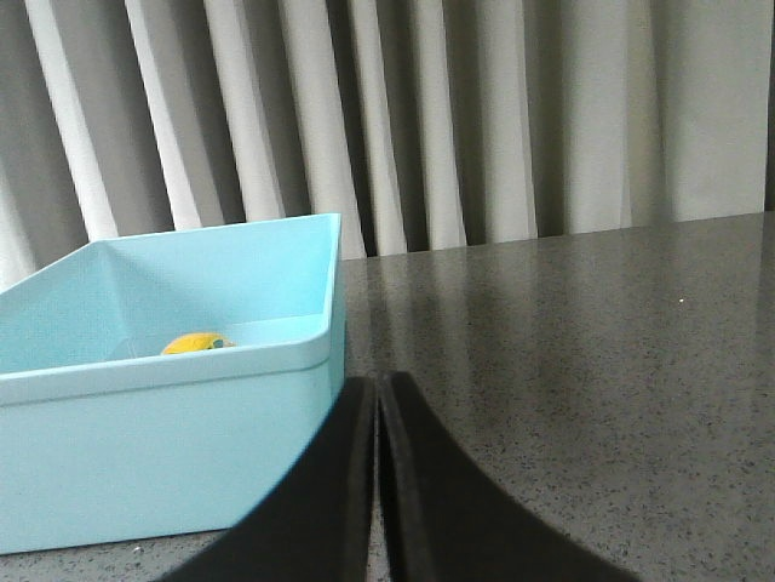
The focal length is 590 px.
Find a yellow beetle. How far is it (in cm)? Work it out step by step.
Pixel: (202, 340)
Endpoints: (169, 345), (225, 338)
Size in pixels = sqrt((225 - 169)^2 + (345 - 338)^2) = 56 px
Actual size ≈ 4.1 cm
Depth = focal length * actual size / size in pixels = 590 * 4.1 / 56 = 43.2 cm
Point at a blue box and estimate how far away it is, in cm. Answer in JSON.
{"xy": [130, 443], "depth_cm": 27.8}
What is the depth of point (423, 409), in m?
0.098
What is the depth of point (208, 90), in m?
0.748
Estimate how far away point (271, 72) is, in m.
0.733
